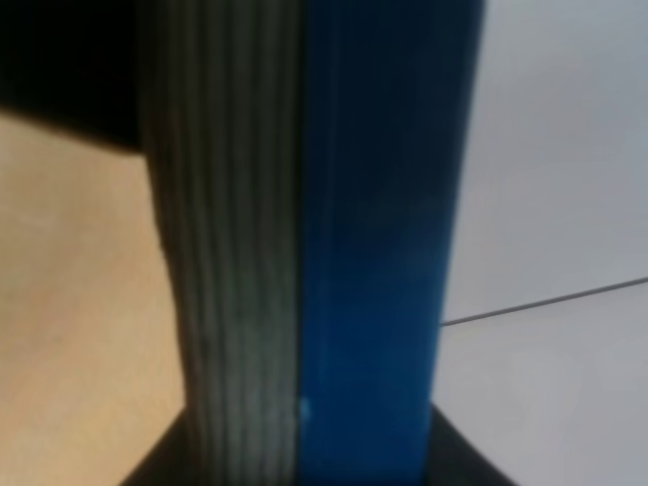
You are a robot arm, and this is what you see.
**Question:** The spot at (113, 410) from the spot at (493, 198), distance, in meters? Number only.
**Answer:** 0.329

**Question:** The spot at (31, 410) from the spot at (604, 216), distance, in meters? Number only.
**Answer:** 0.424

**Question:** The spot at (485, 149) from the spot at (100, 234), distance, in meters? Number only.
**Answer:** 0.296

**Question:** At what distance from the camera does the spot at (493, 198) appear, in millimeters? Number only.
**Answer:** 513

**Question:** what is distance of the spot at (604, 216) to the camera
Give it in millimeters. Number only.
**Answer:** 494

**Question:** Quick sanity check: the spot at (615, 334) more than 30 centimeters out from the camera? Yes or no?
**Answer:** yes

